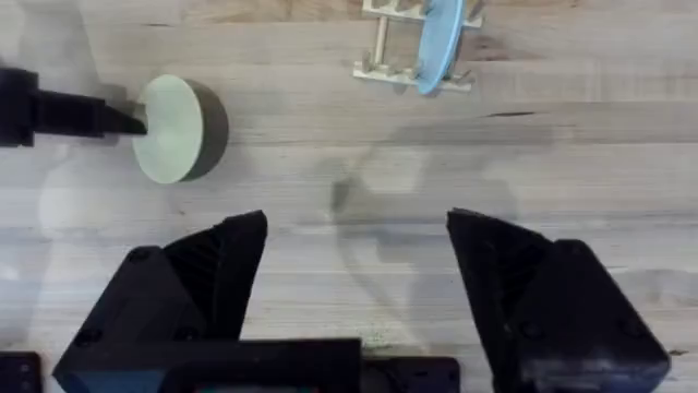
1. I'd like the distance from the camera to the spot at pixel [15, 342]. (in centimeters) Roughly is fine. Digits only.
48
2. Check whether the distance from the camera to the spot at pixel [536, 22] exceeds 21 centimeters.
yes
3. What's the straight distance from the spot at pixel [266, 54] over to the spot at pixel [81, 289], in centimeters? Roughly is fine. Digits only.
35
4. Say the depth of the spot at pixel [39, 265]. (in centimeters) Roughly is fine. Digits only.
47
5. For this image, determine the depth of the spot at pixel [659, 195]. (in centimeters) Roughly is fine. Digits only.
44
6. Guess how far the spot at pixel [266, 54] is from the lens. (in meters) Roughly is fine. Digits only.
0.44
